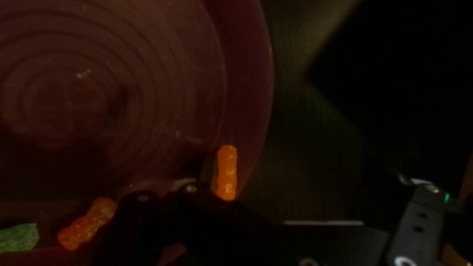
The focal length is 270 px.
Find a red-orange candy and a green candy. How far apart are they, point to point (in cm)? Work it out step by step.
Red-orange candy: at (87, 223), depth ≈ 13.0 cm
Green candy: at (18, 237), depth ≈ 12.0 cm
Offset across the image ≈ 2.5 cm
Depth offset = 13.0 - 12.0 = 1.0 cm
Distance = √(offset across the image² + depth offset²) = √(2.5² + 1.0²) = 2.7 cm
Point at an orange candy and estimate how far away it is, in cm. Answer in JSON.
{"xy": [227, 173], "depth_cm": 14.5}
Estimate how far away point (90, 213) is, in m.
0.131
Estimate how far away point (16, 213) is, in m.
0.120
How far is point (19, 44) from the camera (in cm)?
10.1
